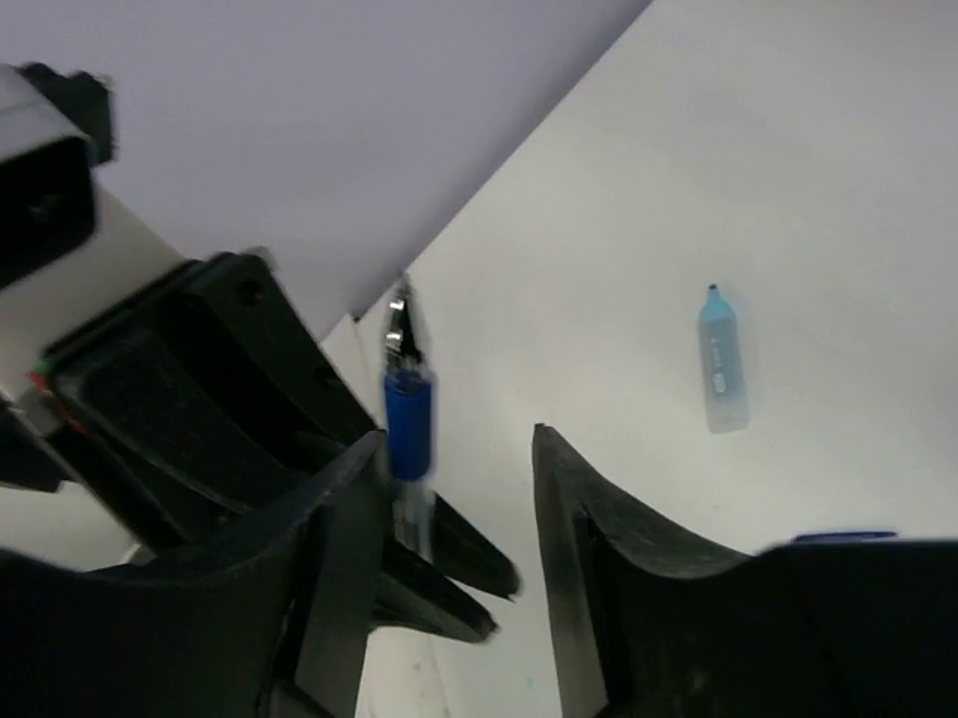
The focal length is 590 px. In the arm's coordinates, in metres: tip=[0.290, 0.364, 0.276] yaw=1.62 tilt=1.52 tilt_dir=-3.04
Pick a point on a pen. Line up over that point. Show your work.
Pen: pixel (416, 419)
Spot straight below the gripper: (779, 611)
Gap right in the image ≈ 0.003 m
Gap up in the image ≈ -0.003 m
Image right, in the arm's axes = (cos(yaw), sin(yaw)) = (cos(1.62), sin(1.62)) = (-0.049, 0.999)
Image up, in the arm's axes = (-sin(yaw), cos(yaw)) = (-0.999, -0.049)
Move = gap right × image right + gap up × image up = 0.003 × (-0.049, 0.999) + (-0.003) × (-0.999, -0.049) = (0.003, 0.003) m
Goal = tip + move = (0.290, 0.364) + (0.003, 0.003) = (0.293, 0.367) m
Length of the move = √(0.003² + 0.003²) = 0.004 m
Lined up before moving (within 0.02 m)? 0.004 < 0.02, so yes
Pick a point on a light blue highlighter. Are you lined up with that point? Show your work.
Light blue highlighter: pixel (726, 403)
Spot straight below the gripper: (779, 611)
Gap right in the image ≈ 0.007 m (measured parallel to the ground, though from here the point appears left of the landing spot)
Gap up in the image ≈ 0.116 m
Image right, in the arm's axes = (cos(yaw), sin(yaw)) = (cos(1.62), sin(1.62)) = (-0.049, 0.999)
Image up, in the arm's axes = (-sin(yaw), cos(yaw)) = (-0.999, -0.049)
Move = gap right × image right + gap up × image up = 0.007 × (-0.049, 0.999) + 0.116 × (-0.999, -0.049) = (-0.116, 0.001) m
Goal = tip + move = (0.290, 0.364) + (-0.116, 0.001) = (0.174, 0.365) m
Length of the move = √((-0.116)² + 0.001²) = 0.116 m
Lined up (within 0.02 m)? 0.116 ≥ 0.02, so no
